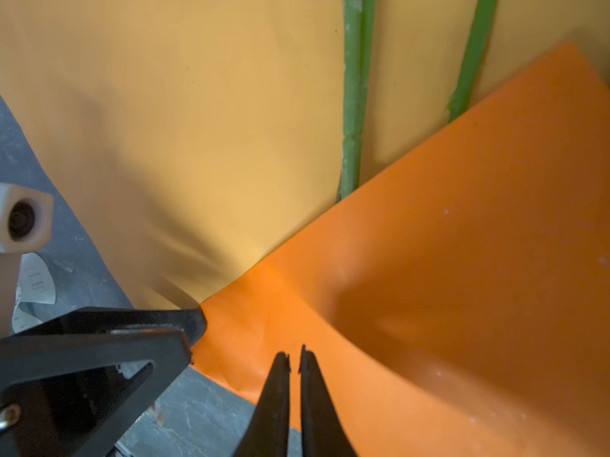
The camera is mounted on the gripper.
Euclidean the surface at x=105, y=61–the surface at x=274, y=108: 12.1 cm.
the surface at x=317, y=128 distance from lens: 10.7 cm.
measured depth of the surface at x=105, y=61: 14.6 cm.
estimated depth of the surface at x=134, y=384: 11.0 cm.
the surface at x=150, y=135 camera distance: 14.4 cm.
